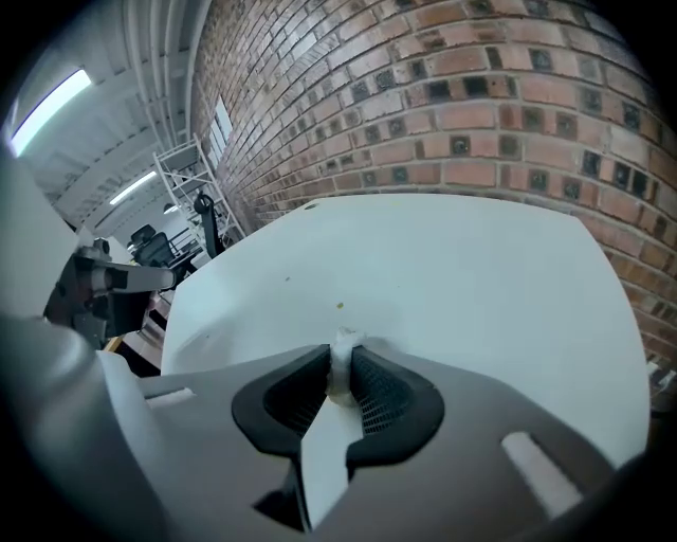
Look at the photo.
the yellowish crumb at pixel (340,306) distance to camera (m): 0.15
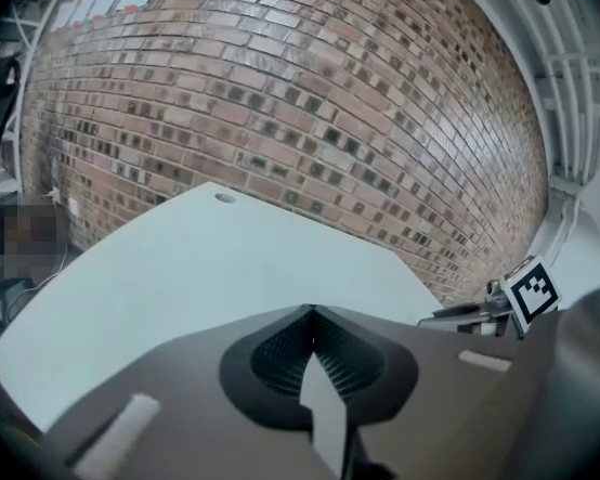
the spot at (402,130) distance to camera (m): 0.44
